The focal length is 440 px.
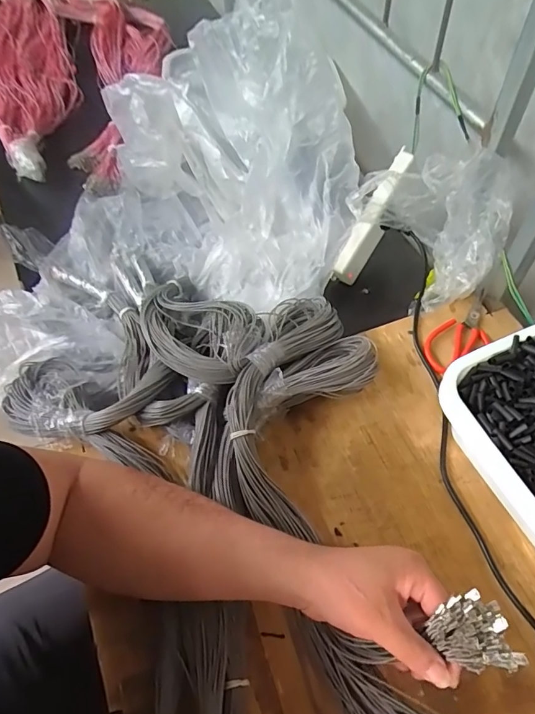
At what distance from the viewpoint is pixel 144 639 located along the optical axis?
1.230 feet

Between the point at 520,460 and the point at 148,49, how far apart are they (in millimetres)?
1115

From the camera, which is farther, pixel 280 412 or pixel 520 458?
pixel 280 412

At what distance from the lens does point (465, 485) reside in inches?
17.61

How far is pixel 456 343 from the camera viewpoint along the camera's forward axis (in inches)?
22.24

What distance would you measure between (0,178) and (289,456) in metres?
0.91

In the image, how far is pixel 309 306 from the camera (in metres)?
0.57

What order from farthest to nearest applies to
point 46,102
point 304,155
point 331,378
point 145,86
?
point 46,102
point 145,86
point 304,155
point 331,378

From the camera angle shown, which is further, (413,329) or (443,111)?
(443,111)

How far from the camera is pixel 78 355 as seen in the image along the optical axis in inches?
23.70

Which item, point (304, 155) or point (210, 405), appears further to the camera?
point (304, 155)

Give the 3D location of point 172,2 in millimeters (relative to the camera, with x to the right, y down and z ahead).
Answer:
(-227, -879, 1345)

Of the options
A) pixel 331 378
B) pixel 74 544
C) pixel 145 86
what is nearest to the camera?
pixel 74 544

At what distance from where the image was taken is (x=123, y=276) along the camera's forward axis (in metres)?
0.71

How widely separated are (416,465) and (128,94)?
0.70m

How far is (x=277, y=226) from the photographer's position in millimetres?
677

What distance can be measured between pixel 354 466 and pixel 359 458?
0.037ft

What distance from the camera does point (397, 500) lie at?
44.4 cm

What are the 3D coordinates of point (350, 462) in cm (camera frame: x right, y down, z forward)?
(9.4, 12.0, 47.5)

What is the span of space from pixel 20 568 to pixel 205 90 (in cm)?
74.0

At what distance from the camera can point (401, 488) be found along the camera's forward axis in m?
0.45

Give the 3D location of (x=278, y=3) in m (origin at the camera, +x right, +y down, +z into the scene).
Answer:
(0.023, -0.446, 0.666)

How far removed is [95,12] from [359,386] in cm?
112.7
